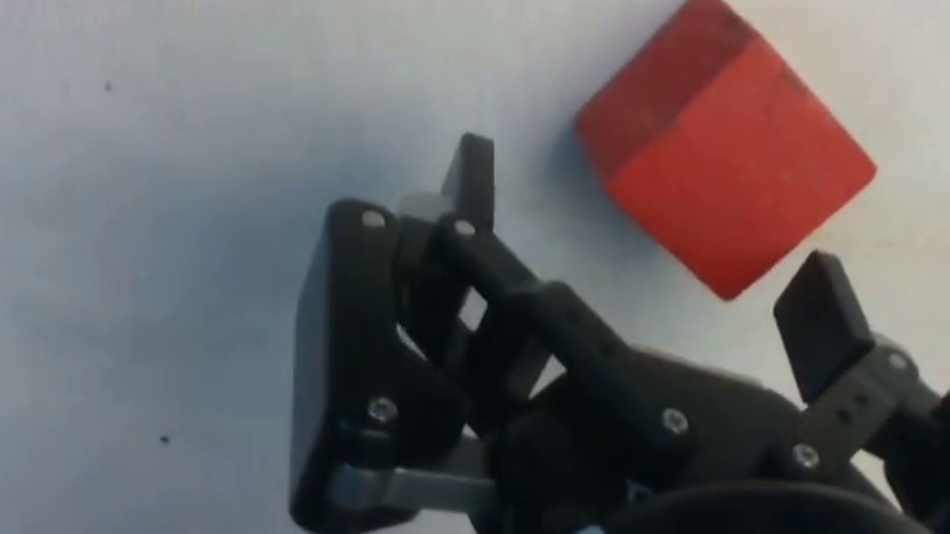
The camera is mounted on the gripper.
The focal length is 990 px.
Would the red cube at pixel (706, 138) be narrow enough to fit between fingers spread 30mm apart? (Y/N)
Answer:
N
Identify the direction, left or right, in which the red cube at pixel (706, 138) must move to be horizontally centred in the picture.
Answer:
left
